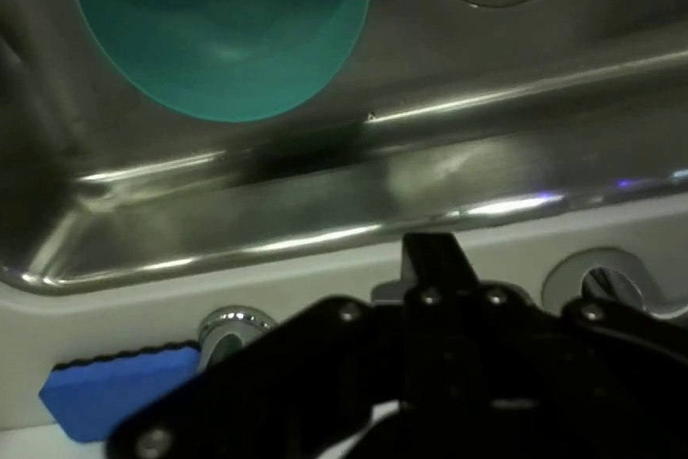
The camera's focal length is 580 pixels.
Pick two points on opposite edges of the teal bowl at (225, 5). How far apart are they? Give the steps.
True span ≈ 16.8 cm
Edges: (86, 22), (363, 22)
Apparent span = 363 - 86 = 277 px
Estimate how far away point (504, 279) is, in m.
0.330
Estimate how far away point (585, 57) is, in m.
0.408
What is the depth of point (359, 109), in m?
0.427
